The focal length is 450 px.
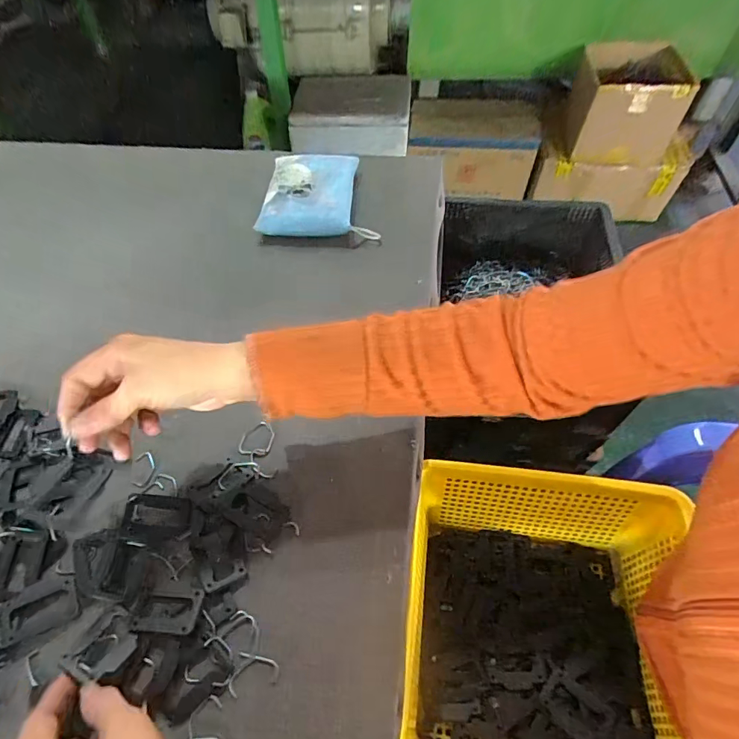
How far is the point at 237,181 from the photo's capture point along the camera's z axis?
718 mm

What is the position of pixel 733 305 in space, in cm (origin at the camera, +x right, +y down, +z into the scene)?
(16.2, -2.7, 21.9)

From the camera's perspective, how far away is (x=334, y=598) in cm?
31.6

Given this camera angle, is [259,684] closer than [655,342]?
No

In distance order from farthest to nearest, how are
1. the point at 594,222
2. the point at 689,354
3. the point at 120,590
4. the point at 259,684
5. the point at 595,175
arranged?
the point at 595,175
the point at 594,222
the point at 120,590
the point at 259,684
the point at 689,354

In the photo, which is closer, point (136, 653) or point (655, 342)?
point (655, 342)

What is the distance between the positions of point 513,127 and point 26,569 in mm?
1890

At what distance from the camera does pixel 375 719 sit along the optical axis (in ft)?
0.899

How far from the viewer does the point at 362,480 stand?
0.379 metres

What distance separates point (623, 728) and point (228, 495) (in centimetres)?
37.6

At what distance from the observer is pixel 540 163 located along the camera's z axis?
5.989ft

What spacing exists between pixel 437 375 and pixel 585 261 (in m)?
0.544

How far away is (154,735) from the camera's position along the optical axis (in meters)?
0.220

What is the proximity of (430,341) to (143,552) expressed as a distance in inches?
10.79

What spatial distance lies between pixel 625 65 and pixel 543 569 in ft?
6.169

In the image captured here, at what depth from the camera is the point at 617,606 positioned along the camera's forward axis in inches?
17.05

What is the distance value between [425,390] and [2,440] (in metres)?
0.396

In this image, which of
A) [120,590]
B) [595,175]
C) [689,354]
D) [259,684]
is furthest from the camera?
[595,175]

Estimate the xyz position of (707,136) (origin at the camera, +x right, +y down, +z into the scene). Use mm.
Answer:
(1315, -900, 1973)

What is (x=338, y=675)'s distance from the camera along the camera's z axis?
287 millimetres

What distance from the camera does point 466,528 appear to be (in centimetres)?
47.5

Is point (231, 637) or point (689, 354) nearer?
point (689, 354)

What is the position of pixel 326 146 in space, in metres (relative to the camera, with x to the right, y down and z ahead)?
(-0.179, -0.844, 1.796)
